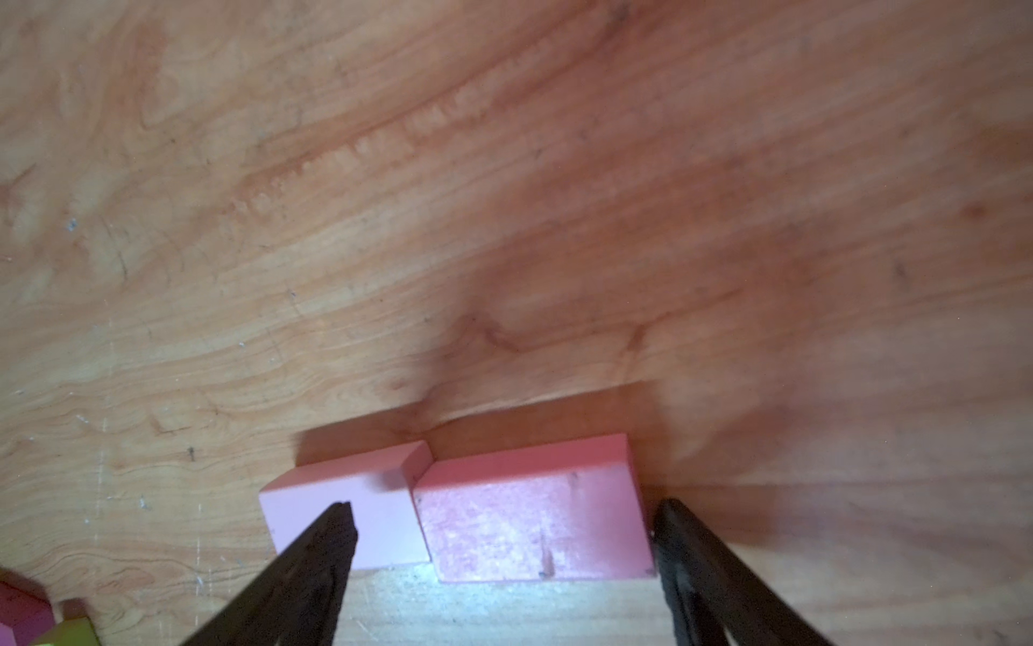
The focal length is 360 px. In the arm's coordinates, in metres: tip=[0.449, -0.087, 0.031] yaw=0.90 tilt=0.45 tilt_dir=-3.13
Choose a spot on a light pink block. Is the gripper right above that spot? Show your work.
Light pink block: at (525, 514)
Going straight down, the gripper lands at: (508, 523)
Gap right in the picture ≈ 0.005 m
Gap up in the picture ≈ 0.004 m
Picture right, in the arm's axes = (cos(yaw), sin(yaw)) = (cos(0.90), sin(0.90)) = (0.622, 0.783)
Picture up, in the arm's axes = (-sin(yaw), cos(yaw)) = (-0.783, 0.622)
Move = gap right × picture right + gap up × picture up = 0.005 × (0.622, 0.783) + 0.004 × (-0.783, 0.622) = (0.000, 0.006) m
New position = tip + move = (0.449, -0.087) + (0.000, 0.006) = (0.449, -0.081) m
Distance to move = √(0.000² + 0.006²) = 0.006 m
Lined up (within 0.02 m)? 0.006 < 0.02, so yes
